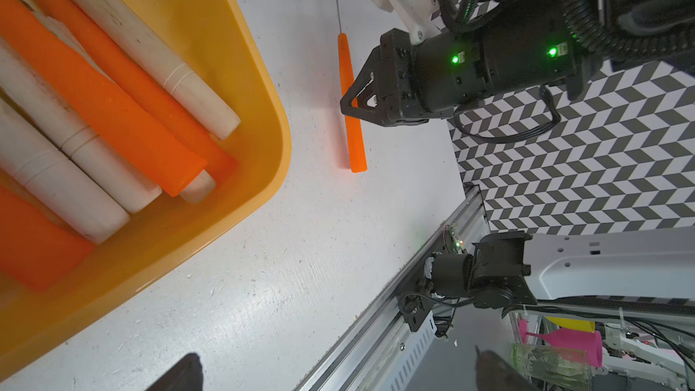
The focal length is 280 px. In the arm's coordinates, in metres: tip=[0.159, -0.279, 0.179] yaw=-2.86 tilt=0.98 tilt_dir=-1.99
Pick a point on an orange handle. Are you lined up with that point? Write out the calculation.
Orange handle: at (116, 117)
Where the gripper would land if lowered vertically: (171, 305)
Offset right in the picture ≈ -0.054 m
Offset up in the picture ≈ 0.103 m
Picture right, in the arm's axes = (cos(yaw), sin(yaw)) = (cos(-2.86), sin(-2.86)) = (-0.961, -0.278)
Picture up, in the arm's axes = (-sin(yaw), cos(yaw)) = (0.278, -0.961)
Move = offset right × picture right + offset up × picture up = -0.054 × (-0.961, -0.278) + 0.103 × (0.278, -0.961) = (0.081, -0.084) m
Target = tip + move = (0.159, -0.279) + (0.081, -0.084) = (0.240, -0.363) m
Distance to move = √(0.081² + (-0.084)²) = 0.117 m
Lined up (within 0.02 m)? 0.117 ≥ 0.02, so no
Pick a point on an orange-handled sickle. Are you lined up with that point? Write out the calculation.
Orange-handled sickle: at (56, 4)
Where the gripper would land if lowered vertically: (171, 305)
Offset right in the picture ≈ -0.088 m
Offset up in the picture ≈ 0.168 m
Picture right, in the arm's axes = (cos(yaw), sin(yaw)) = (cos(-2.86), sin(-2.86)) = (-0.961, -0.278)
Picture up, in the arm's axes = (-sin(yaw), cos(yaw)) = (0.278, -0.961)
Move = offset right × picture right + offset up × picture up = -0.088 × (-0.961, -0.278) + 0.168 × (0.278, -0.961) = (0.131, -0.137) m
Target = tip + move = (0.159, -0.279) + (0.131, -0.137) = (0.290, -0.416) m
Distance to move = √(0.131² + (-0.137)²) = 0.190 m
Lined up (within 0.02 m)? 0.190 ≥ 0.02, so no
